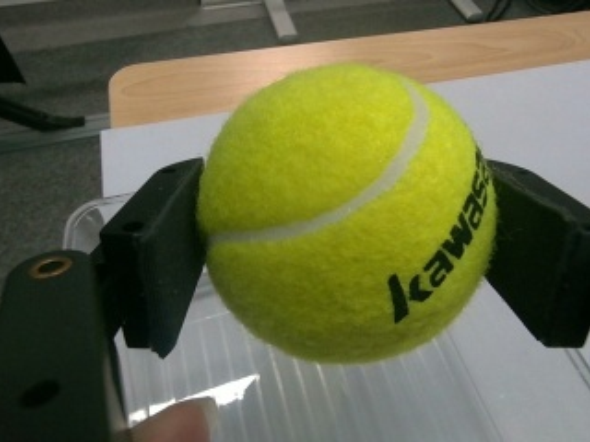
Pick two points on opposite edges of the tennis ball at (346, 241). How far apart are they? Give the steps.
Actual size ≈ 5.4 cm
Endpoints: (346, 65), (346, 361)
Apparent size = 361 - 65 = 296 px
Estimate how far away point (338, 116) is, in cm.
6.4
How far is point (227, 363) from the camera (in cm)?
18.7
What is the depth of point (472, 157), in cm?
7.0
